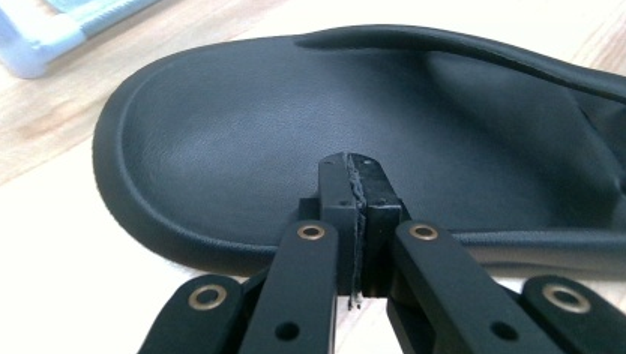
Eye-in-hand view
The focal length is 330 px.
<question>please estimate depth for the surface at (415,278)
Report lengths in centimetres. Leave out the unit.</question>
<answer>6</answer>
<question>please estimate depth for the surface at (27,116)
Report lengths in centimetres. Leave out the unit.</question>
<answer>12</answer>
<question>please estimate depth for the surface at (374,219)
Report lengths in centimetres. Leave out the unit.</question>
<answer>8</answer>
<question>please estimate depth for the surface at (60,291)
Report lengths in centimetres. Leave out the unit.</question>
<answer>10</answer>
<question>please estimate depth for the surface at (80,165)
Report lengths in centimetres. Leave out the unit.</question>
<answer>11</answer>
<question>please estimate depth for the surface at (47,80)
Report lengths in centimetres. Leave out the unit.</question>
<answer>13</answer>
